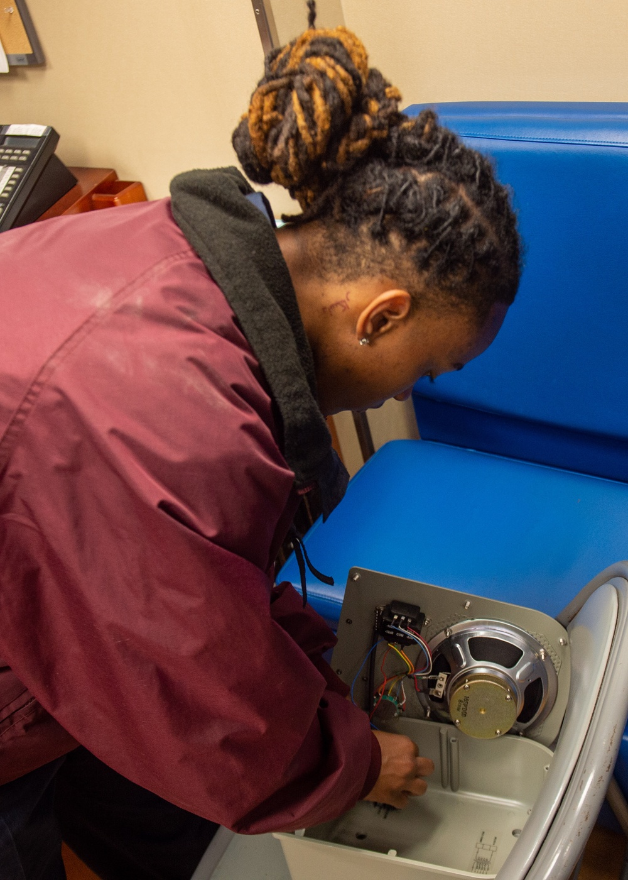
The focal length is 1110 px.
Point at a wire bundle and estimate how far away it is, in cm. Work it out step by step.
Position in the image: (397, 679)
Edges: (368, 716), (419, 635)
Span in pixels = √((419 − 368)² + (716 − 635)²) = 96 px
True span ≈ 10.3 cm
Depth = focal length × true span ÷ span in pixels = 1110 × 10.3 ÷ 96 = 119.1 cm
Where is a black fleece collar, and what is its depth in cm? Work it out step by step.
Position in the image: (262, 313)
Edges: (204, 171), (336, 503)
Span in pixels = √((336 − 204)² + (503 − 171)²) = 357 px
True span ≈ 30.3 cm
Depth = focal length × true span ÷ span in pixels = 1110 × 30.3 ÷ 357 = 94.2 cm
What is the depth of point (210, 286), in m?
0.916
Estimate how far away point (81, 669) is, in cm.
92.5
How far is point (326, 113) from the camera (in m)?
0.936
